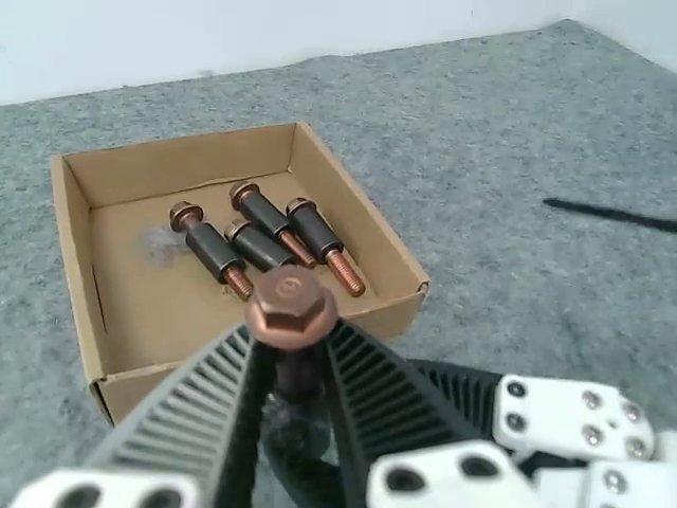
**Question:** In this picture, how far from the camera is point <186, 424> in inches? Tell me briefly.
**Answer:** Depth: 3.4 in.

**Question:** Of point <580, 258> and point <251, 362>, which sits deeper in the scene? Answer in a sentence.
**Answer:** Point <580, 258> is further.

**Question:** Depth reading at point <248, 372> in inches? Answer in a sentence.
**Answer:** The depth is 3.9 in.

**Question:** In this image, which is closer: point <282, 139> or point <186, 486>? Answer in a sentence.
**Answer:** That would be point <186, 486>.

